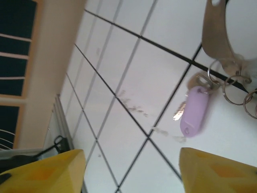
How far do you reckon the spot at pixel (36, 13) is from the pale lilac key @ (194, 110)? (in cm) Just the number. 51
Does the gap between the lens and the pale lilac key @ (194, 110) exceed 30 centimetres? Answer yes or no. no
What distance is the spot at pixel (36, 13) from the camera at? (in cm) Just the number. 45
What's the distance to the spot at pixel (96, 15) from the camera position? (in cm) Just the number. 37
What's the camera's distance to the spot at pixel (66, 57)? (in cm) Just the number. 53
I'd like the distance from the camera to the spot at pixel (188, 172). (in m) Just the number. 0.08
